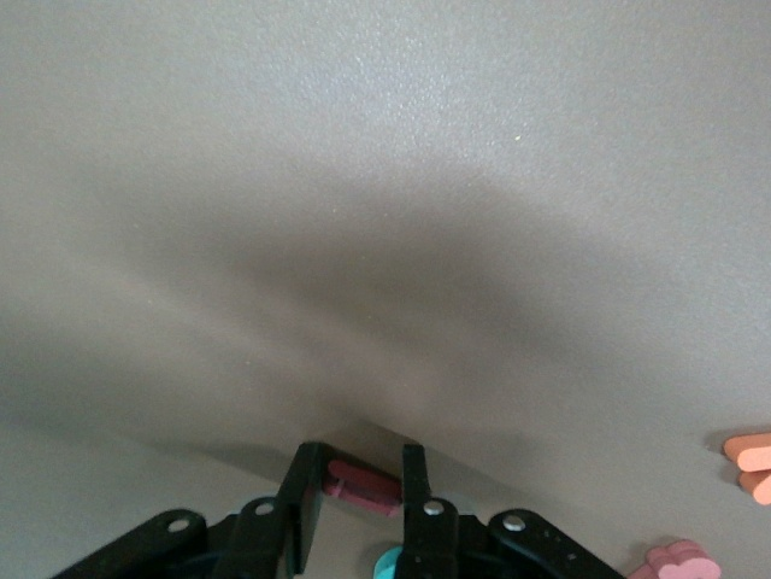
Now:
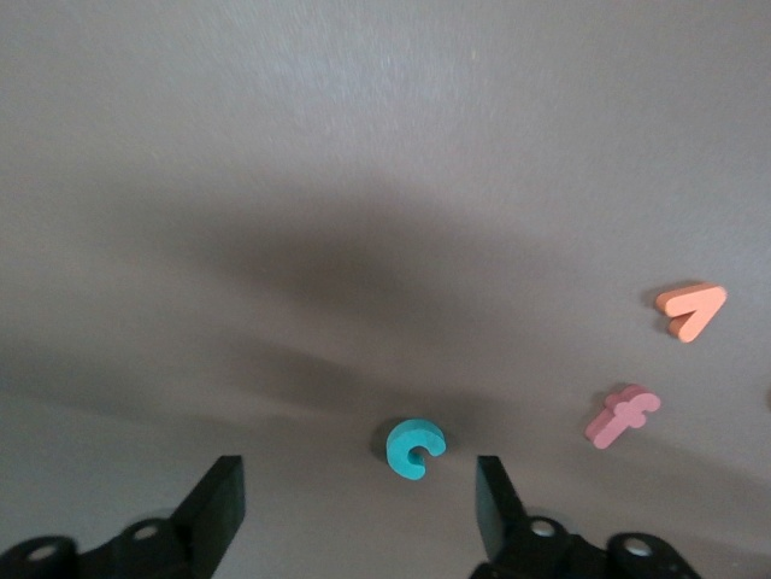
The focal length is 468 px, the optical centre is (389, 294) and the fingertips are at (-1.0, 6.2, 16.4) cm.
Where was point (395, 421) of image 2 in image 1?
[386, 546]
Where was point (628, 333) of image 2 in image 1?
[686, 478]
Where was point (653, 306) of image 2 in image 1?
[720, 451]
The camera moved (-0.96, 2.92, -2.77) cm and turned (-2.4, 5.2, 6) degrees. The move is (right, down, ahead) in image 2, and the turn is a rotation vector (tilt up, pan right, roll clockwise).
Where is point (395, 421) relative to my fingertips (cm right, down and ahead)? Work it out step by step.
In image 1: (386, 546)
Lens distortion: small
Corrected for the turn = (386, 546) rotated by (2.4, -5.2, -6) degrees = (369, 523)
Parallax in y = 523 - 421 = 102 px
Pixels from centre = 523 - 294 = 229 px
Depth = (focal length * move down - pixels from centre * move ahead) / parallax = (468 * 2.92 - 229 * (-2.77)) / 102 = (1366.56 - (-634.33)) / 102 = 2000.89 / 102 = 19.6 cm
Right of the camera = (x - centre x) * depth / focal length = (395 - 389) * 19.6 / 468 = 0.3 cm
Down from the camera = (y - centre y) * depth / focal length = (421 - 294) * 19.6 / 468 = 5.3 cm
Offset = (right, down, depth) - fingertips = (0.3, 5.3, 19.6) - (-1.0, 6.2, 16.4) = (1.3, -0.9, 3.2) cm
If I closed now, would that point be between the fingertips? no
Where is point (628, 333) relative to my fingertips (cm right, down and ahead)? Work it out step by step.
In image 1: (686, 478)
Lens distortion: small
Corrected for the turn = (686, 478) rotated by (2.4, -5.2, -6) degrees = (641, 419)
Parallax in y = 419 - 333 = 86 px
Pixels from centre = 419 - 294 = 125 px
Depth = (focal length * move down - pixels from centre * move ahead) / parallax = (468 * 2.92 - 125 * (-2.77)) / 86 = (1366.56 - (-346.25)) / 86 = 1712.81 / 86 = 19.9 cm
Right of the camera = (x - centre x) * depth / focal length = (628 - 389) * 19.9 / 468 = 10.2 cm
Down from the camera = (y - centre y) * depth / focal length = (333 - 294) * 19.9 / 468 = 1.7 cm
Offset = (right, down, depth) - fingertips = (10.2, 1.7, 19.9) - (-1.0, 6.2, 16.4) = (11.2, -4.5, 3.5) cm
If I closed now, would that point be between the fingertips? no
